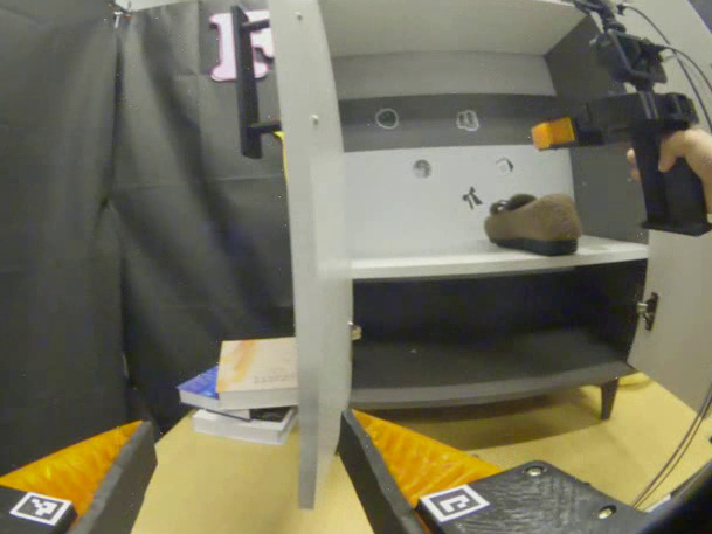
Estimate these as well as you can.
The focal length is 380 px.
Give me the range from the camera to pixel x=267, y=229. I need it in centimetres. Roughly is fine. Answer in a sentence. It's 103 cm away.
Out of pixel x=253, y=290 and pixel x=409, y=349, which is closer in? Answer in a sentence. That's pixel x=409, y=349.
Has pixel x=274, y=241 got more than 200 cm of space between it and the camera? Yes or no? no
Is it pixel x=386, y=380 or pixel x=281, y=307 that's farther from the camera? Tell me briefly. Probably pixel x=281, y=307.
